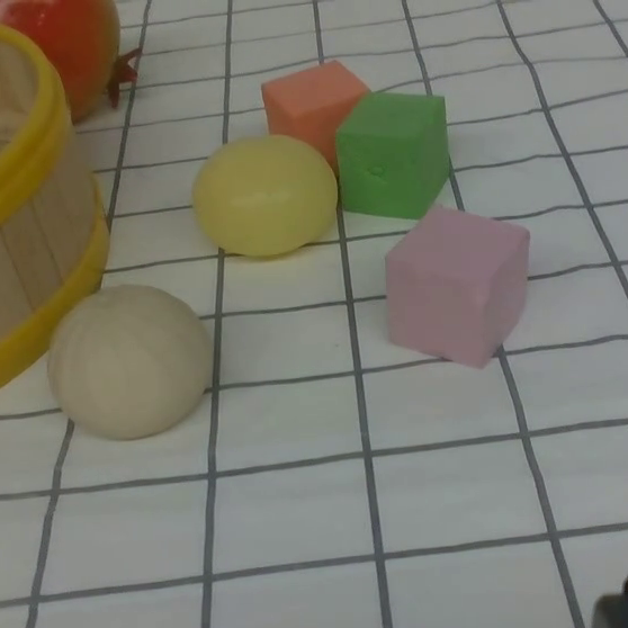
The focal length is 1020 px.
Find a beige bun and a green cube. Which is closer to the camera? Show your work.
Beige bun: pixel (127, 360), depth ≈ 30.6 cm
Green cube: pixel (394, 152), depth ≈ 38.0 cm
Compare the depths: 30.6 < 38.0
Closer to the camera: beige bun
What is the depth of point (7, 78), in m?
0.40
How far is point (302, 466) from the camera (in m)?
0.31
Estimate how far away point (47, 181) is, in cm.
33.6
